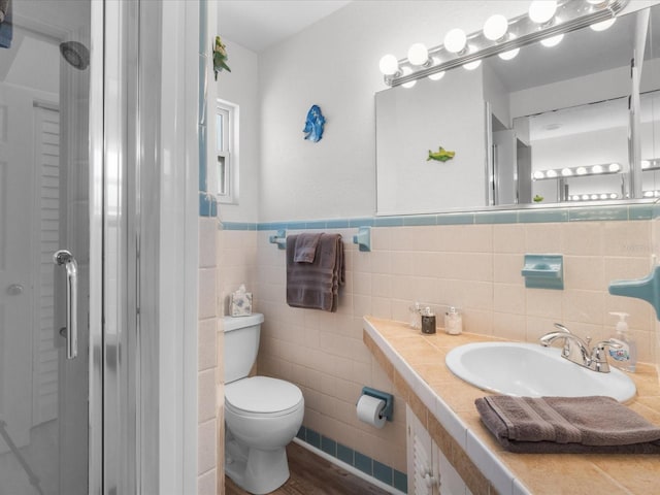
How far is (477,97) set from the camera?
1.50 metres

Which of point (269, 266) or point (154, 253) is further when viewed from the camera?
point (269, 266)

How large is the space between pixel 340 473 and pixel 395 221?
1317 mm

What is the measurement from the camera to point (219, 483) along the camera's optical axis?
762mm

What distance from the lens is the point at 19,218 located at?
652 mm

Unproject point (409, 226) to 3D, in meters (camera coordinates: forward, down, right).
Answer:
(1.70, -0.10, 0.37)

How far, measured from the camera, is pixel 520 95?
55.3 inches

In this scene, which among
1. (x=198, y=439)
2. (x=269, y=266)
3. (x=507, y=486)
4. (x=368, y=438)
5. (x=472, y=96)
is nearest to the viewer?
(x=507, y=486)

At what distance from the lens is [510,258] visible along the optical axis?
4.60ft

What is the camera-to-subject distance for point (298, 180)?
2.24 meters

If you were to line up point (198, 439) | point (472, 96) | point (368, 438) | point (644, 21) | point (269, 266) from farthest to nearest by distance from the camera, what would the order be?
point (269, 266) > point (368, 438) > point (472, 96) > point (644, 21) > point (198, 439)

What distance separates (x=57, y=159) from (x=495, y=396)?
0.98m

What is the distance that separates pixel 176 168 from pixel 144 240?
0.45 feet

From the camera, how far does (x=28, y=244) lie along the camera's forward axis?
0.67m

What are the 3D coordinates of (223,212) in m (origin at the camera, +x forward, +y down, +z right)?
(2.35, -0.22, -0.67)

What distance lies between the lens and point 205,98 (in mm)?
707

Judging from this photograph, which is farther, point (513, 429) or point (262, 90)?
point (262, 90)

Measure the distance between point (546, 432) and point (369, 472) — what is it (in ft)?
4.81

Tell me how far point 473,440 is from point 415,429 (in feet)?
2.07

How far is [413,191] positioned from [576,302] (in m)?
0.77

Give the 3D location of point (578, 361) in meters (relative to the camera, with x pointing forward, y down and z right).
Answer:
(1.08, 0.33, 0.72)

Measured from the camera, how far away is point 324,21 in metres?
2.08

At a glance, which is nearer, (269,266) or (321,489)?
(321,489)
